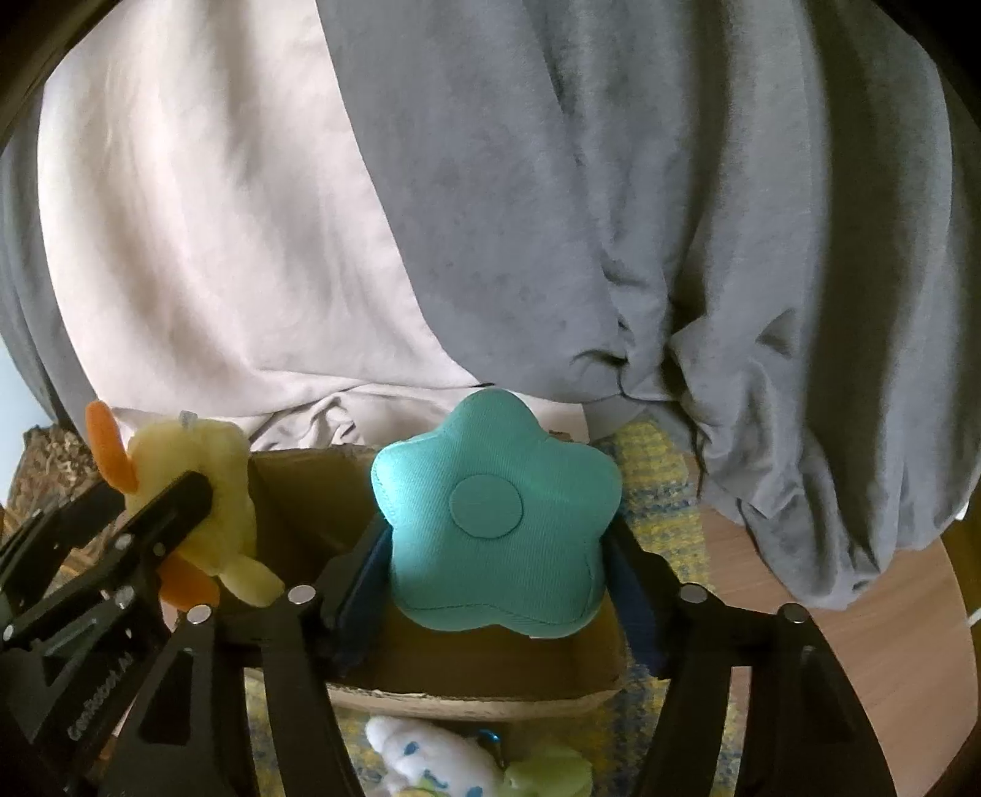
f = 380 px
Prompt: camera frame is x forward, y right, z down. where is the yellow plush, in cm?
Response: 11.4, -11.5, 1.0

